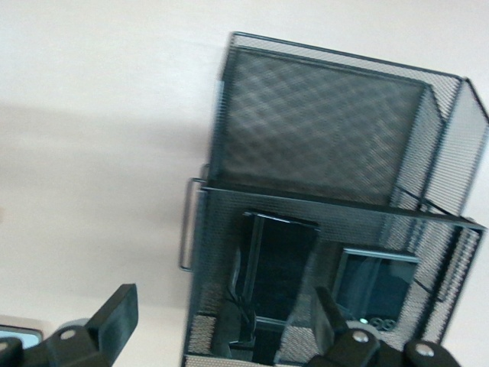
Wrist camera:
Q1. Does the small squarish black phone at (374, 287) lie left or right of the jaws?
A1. right

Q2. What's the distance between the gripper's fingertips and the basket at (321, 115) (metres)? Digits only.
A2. 0.28

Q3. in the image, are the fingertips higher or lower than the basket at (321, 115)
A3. lower

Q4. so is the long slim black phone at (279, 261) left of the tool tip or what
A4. nope

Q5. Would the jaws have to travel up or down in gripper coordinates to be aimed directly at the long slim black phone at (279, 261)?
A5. down

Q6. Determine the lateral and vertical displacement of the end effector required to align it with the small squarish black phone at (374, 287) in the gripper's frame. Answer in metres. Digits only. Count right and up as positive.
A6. [0.13, -0.05]

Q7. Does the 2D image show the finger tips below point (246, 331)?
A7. nope

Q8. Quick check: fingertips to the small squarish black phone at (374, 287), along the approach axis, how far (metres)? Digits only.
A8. 0.11

